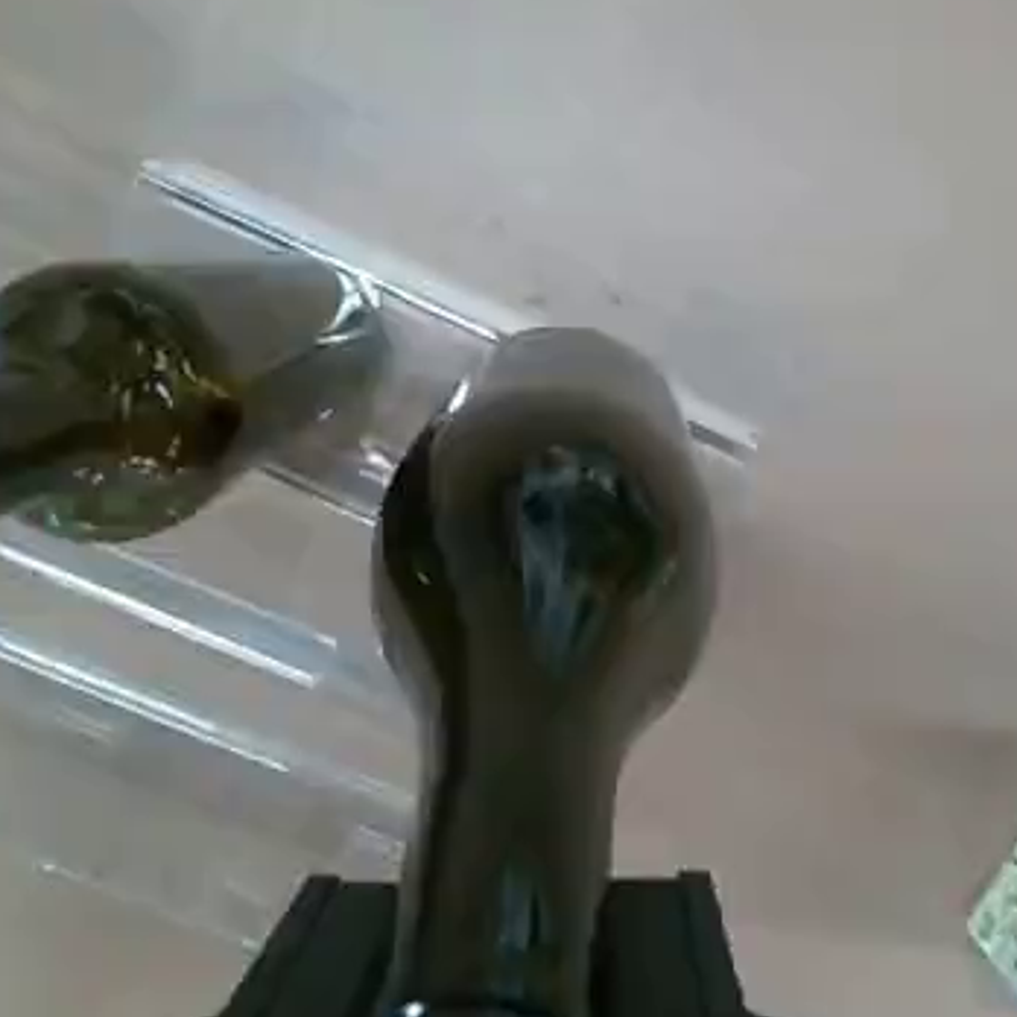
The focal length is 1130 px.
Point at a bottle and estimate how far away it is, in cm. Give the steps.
Pixel: (112, 393)
Opposite edges: (21, 278), (68, 537)
Size in pixels = √((68 - 21)² + (537 - 278)²) = 263 px
Physical size ≈ 6.3 cm
Depth = focal length × physical size / size in pixels = 1130 × 6.3 / 263 = 27.1 cm
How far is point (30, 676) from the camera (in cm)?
54.7
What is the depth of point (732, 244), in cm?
50.5
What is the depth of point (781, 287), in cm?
51.1
